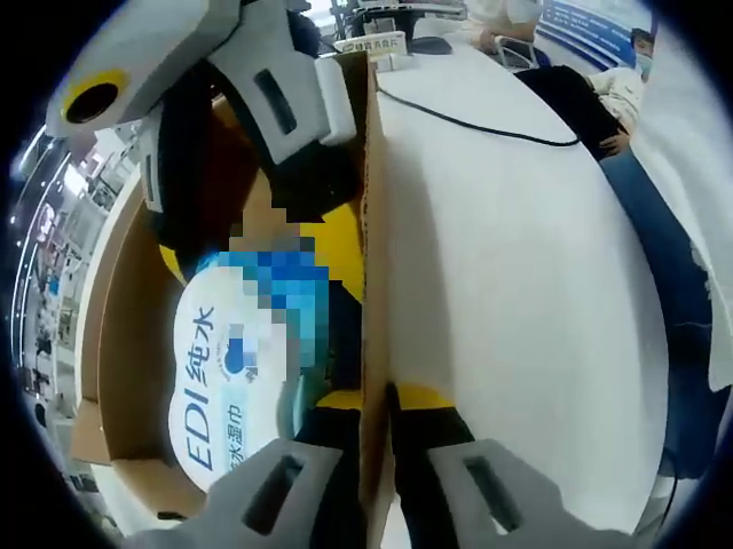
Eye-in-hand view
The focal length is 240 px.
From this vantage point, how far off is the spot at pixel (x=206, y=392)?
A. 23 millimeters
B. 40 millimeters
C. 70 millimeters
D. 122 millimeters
C. 70 millimeters
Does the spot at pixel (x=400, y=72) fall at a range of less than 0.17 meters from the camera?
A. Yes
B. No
B. No
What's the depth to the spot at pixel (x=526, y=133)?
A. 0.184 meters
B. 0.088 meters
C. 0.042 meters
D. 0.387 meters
A. 0.184 meters
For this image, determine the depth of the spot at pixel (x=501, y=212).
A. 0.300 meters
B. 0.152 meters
B. 0.152 meters
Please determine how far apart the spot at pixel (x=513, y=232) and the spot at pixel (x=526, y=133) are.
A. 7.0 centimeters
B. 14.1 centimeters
B. 14.1 centimeters
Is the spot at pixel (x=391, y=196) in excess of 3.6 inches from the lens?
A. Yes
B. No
A. Yes
